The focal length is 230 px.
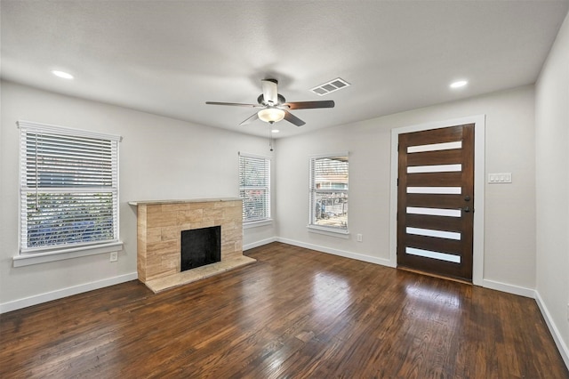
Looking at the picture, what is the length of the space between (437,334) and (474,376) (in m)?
0.49

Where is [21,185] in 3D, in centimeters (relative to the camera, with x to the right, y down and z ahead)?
(-298, -5, 261)

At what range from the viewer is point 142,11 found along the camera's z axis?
1.55 metres

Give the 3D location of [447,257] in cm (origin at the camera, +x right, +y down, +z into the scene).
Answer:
(238, 99, 336)

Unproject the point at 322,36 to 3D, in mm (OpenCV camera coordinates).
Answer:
(297, -1207, 1813)

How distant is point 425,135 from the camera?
3.51 metres

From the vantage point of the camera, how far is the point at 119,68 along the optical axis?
2295mm

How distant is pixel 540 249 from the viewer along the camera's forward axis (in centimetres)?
256

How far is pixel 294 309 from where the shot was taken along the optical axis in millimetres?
2572

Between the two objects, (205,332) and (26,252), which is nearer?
(205,332)

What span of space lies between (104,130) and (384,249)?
4.67m

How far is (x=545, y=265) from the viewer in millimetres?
2344

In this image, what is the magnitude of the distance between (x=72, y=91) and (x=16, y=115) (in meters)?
0.60

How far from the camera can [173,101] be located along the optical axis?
10.4ft

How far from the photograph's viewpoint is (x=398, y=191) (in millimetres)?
3789

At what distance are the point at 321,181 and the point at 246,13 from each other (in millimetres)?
3673

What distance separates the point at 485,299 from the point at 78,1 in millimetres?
4687

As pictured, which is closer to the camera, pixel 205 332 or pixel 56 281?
pixel 205 332

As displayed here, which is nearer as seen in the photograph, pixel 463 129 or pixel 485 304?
pixel 485 304

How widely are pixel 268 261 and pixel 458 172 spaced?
3.29 meters

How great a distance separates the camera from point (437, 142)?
3.41m

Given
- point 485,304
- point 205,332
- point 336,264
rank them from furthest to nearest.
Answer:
point 336,264
point 485,304
point 205,332

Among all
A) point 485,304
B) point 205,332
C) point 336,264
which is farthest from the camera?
point 336,264
